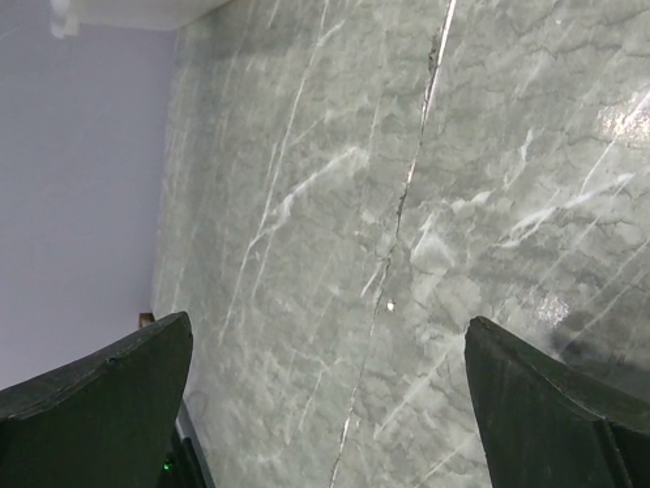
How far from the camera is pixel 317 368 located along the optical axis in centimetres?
27.4

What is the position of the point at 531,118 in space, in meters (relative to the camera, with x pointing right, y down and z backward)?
(0.064, -0.039, -0.157)

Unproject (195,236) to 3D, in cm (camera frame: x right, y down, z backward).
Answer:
(-12.7, -0.7, -50.9)

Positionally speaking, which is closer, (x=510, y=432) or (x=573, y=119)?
(x=510, y=432)

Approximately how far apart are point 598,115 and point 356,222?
0.408 ft

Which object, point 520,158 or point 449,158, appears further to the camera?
point 449,158

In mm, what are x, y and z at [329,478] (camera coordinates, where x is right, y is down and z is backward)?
(2, 120, -258)

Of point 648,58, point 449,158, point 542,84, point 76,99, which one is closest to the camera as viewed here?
point 648,58

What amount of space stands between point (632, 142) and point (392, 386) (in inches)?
5.19

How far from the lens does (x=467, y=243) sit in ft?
0.587

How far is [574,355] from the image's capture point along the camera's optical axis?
14.0 centimetres

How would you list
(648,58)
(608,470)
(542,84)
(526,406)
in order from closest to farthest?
(608,470), (526,406), (648,58), (542,84)

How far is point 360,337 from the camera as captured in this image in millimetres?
238

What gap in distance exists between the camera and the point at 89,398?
0.091 metres

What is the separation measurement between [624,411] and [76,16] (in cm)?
55.5

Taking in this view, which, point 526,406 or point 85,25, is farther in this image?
point 85,25

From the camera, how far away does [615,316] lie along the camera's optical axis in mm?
130

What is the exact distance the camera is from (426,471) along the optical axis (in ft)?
0.631

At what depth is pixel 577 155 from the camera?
142mm

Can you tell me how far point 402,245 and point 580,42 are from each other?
0.098 m

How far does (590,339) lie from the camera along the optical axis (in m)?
0.135

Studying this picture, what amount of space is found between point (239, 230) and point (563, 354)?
285mm

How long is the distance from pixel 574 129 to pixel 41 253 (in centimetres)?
67.9
